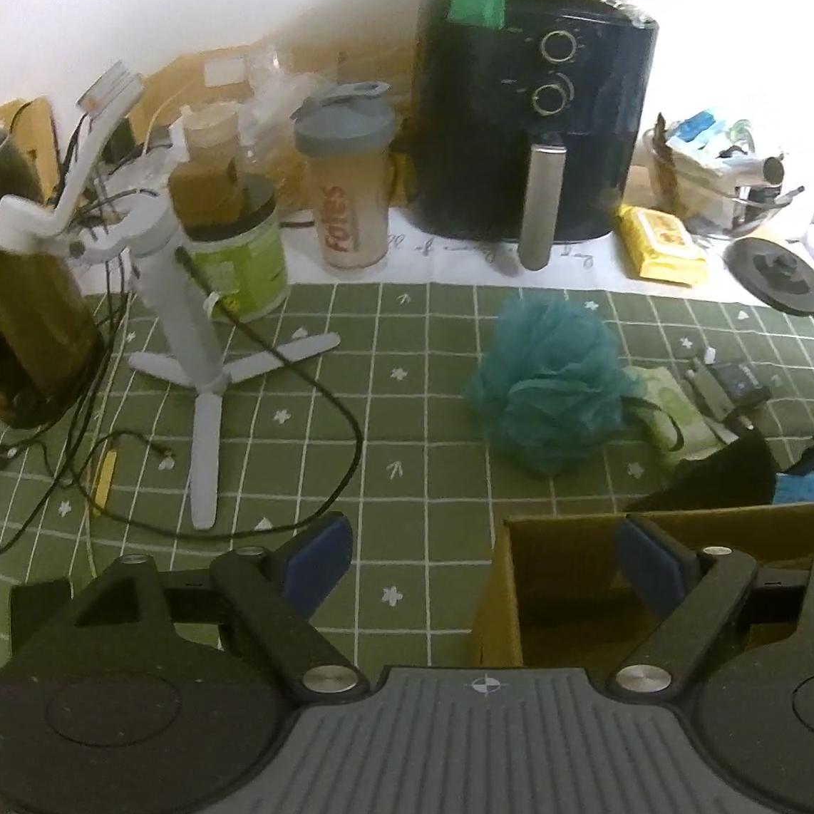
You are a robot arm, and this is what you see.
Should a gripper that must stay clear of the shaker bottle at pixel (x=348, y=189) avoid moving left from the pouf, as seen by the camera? yes
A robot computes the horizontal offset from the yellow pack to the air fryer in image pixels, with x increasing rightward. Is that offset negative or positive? negative
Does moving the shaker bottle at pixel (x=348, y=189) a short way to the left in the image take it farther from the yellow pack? yes
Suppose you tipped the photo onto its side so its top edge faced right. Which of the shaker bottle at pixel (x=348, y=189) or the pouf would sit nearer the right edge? the shaker bottle
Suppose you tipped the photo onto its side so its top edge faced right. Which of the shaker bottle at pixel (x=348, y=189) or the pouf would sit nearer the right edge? the shaker bottle
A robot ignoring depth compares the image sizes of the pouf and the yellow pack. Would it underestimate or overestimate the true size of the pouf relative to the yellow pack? overestimate
